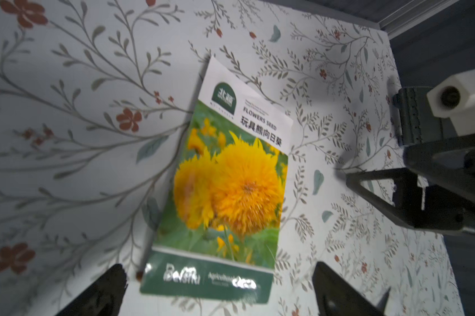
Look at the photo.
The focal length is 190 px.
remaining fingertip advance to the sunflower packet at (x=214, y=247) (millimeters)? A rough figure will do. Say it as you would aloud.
Forty-one millimetres
